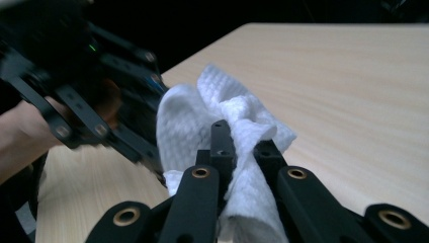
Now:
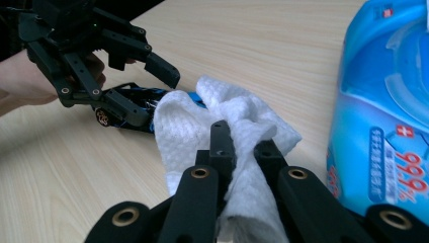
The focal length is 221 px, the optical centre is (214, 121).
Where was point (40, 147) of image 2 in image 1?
[96, 195]
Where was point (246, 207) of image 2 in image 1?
moved
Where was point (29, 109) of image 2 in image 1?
[88, 147]
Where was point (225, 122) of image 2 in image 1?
moved
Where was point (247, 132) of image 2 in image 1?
moved
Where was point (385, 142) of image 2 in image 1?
out of view
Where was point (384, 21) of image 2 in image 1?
out of view
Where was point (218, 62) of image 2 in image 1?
[286, 117]
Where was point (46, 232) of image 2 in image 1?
out of view
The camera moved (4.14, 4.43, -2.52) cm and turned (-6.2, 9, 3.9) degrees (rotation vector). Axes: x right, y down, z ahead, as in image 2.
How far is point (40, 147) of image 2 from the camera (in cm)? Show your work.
Match in image 1: (96, 195)
Lens distortion: small
With the camera's turn undone = (96, 195) rotated by (6.2, -9, -3.9) degrees = (57, 185)
Shift in y = 185 - 147 = 38 px
Pixels from centre = 185 - 121 = 64 px
Depth = (focal length · move down - pixels from centre · move ahead) / shift = (221 · 4.43 - 64 · (-2.52)) / 38 = (979.03 - (-161.28)) / 38 = 1140.31 / 38 = 30.0 cm
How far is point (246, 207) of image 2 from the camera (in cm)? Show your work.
Match in image 1: it moved, so can't triangulate
Estimated depth ≈ 6.3 cm
